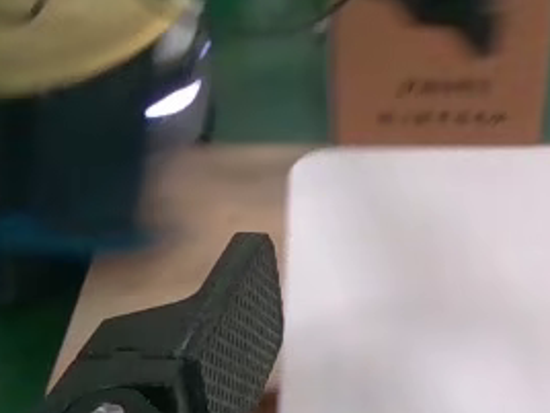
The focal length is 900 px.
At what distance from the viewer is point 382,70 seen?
5.306ft

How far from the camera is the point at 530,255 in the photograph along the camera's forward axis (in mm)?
742

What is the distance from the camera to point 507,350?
2.149 ft

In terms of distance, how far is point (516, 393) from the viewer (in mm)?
621

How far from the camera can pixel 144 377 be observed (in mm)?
116

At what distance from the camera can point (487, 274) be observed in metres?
0.730

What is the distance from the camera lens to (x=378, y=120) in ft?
5.485
